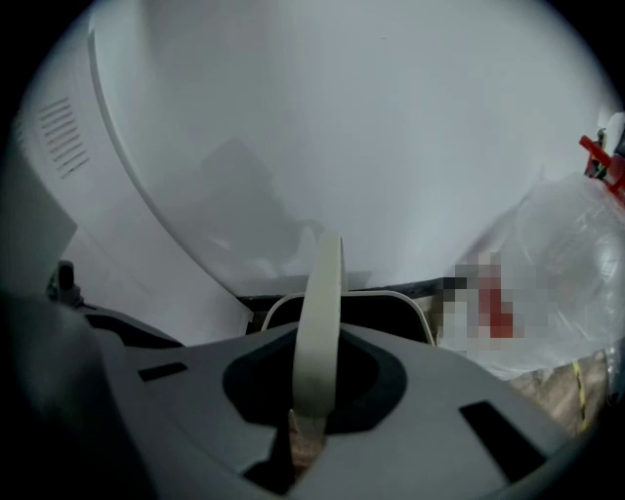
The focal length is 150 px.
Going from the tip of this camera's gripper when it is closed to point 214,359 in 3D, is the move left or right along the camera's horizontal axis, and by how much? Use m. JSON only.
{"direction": "left", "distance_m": 0.030}

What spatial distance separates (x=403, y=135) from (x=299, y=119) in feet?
0.37

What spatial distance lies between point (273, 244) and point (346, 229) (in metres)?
0.12

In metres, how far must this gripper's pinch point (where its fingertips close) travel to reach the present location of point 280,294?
0.30

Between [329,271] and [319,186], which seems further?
[319,186]

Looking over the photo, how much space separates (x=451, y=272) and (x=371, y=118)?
41.5 cm

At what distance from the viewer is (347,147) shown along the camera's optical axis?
0.14 meters

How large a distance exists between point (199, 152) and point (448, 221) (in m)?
0.38

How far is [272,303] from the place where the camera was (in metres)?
0.42

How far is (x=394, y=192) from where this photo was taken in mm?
176

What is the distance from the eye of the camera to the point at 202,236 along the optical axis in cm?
23.3

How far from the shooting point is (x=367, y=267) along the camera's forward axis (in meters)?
0.29

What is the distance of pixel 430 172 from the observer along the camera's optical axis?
149 millimetres

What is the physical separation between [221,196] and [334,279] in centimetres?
19.4

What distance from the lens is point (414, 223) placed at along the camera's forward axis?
209mm

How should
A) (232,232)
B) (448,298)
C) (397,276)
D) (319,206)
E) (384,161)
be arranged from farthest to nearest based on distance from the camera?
1. (448,298)
2. (397,276)
3. (232,232)
4. (319,206)
5. (384,161)

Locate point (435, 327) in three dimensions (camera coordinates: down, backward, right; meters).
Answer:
(0.227, -0.332, 0.348)

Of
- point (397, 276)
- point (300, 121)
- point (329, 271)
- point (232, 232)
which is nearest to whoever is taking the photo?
point (329, 271)

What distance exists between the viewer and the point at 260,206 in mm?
195

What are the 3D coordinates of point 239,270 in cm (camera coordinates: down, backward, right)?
(4.4, -30.7, -17.1)

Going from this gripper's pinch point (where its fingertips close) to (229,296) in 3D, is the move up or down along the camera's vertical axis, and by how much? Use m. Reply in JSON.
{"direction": "down", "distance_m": 0.076}

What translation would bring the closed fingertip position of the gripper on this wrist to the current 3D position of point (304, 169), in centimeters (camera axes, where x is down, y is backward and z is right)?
(-14.8, -5.3, -0.7)

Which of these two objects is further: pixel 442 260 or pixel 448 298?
pixel 448 298

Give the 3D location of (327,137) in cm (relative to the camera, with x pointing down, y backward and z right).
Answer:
(-11.9, -13.2, 1.2)

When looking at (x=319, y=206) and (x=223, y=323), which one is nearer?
(x=319, y=206)

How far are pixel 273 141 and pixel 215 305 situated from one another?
374 millimetres

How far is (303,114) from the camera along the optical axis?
4.55 inches
